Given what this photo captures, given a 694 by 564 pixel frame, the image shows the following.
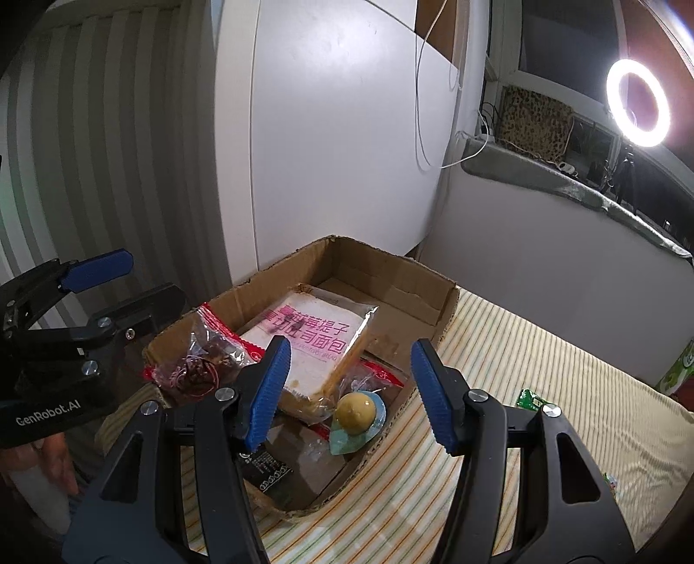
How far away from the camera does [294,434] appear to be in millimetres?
173

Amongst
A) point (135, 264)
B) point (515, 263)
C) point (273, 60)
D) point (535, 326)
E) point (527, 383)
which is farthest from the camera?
point (515, 263)

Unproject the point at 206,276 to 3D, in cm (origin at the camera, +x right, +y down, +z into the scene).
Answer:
(-17.6, 0.2, 29.9)

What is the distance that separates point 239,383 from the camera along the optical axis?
0.267 ft

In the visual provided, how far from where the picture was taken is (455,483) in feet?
0.48

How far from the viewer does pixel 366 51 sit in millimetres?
257

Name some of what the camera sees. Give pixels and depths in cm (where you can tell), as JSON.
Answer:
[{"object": "small green candy", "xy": [531, 398], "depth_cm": 20.9}, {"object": "black packet", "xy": [268, 477], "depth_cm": 13.7}, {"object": "clear red-edged bag", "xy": [204, 365]}, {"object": "cardboard box", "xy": [434, 299], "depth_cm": 28.1}]

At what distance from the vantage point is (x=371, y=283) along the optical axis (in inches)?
12.64

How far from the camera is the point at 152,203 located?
0.25 meters

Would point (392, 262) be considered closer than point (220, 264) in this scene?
No

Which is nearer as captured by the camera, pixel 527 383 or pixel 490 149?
pixel 527 383

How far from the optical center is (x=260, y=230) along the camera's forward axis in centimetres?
26.4

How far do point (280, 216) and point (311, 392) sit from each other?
194mm

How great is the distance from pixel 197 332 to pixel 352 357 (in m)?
0.12

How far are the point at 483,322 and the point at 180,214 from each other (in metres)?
0.40

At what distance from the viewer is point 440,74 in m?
0.44

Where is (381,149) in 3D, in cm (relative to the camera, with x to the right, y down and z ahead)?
(5.2, -20.0, 39.2)

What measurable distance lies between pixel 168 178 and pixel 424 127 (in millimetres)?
480
